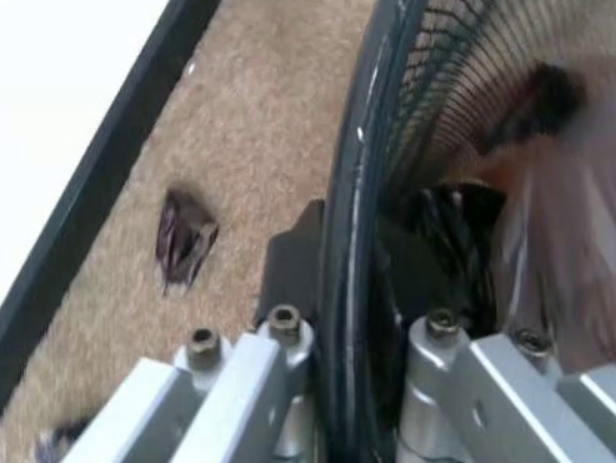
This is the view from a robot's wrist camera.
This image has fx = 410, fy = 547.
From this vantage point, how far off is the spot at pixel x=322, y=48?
37.1 cm

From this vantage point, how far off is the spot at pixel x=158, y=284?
34.8 cm

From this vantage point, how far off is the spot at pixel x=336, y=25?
37.0 cm

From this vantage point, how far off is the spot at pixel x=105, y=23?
27.7 cm

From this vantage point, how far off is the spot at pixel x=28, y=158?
25.8 cm

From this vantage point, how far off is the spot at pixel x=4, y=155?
24.2 cm

